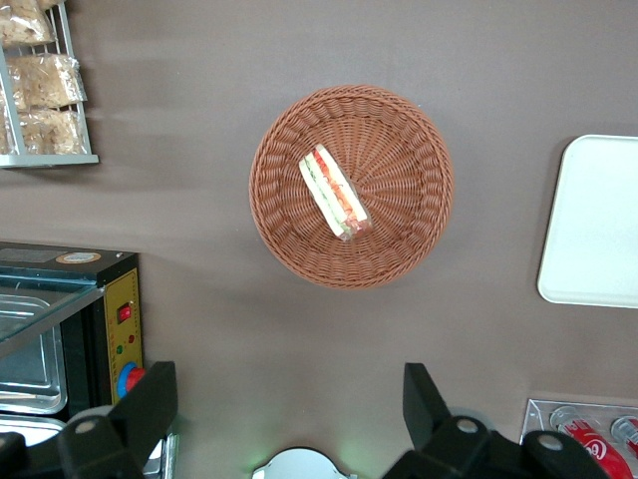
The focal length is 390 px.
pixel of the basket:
(399,149)
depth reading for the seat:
not found
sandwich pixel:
(335,193)
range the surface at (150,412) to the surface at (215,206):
53 cm
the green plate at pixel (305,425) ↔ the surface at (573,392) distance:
not in this picture
